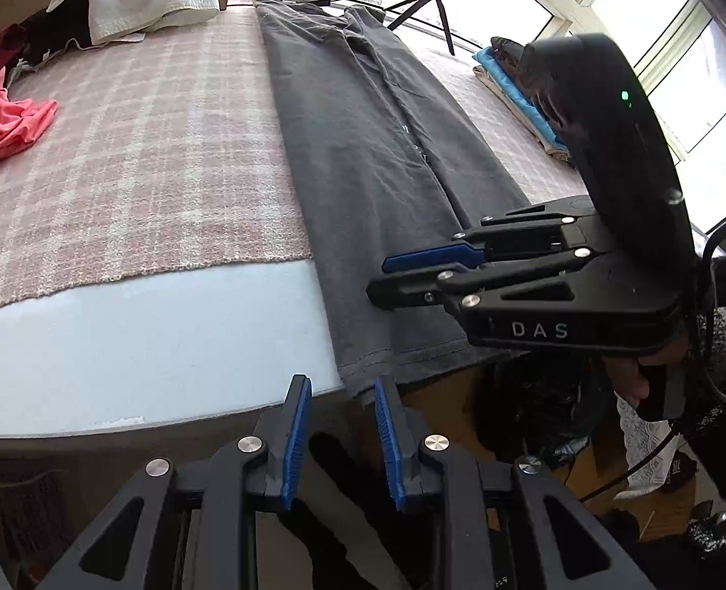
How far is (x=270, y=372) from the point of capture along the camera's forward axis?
0.133 meters

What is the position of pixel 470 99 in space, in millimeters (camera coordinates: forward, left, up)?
(378, -164, 290)

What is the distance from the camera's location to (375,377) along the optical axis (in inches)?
5.64

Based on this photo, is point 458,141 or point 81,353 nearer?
point 81,353

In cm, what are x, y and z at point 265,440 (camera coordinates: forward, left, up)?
(7.4, 2.5, -3.9)

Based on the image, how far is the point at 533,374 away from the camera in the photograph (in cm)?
63.1

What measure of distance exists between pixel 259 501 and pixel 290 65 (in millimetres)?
325

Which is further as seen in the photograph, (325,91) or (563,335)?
(325,91)

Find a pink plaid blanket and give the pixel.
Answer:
[145, 161]

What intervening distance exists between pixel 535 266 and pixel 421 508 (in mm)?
90

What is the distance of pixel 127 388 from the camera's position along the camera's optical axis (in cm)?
10.3

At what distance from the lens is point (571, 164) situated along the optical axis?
0.439 m

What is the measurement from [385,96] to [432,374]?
26.8 centimetres

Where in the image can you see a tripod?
[440,10]

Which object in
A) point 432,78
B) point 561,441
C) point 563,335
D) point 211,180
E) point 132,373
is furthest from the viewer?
point 561,441

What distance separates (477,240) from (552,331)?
0.065 m

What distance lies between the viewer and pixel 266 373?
13.2 centimetres

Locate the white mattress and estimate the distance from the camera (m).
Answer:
(121,343), 0.110 m

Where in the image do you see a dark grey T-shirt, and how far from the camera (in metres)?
[374,161], 0.206 metres

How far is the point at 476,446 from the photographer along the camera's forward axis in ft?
1.942

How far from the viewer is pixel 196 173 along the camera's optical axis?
0.161 m
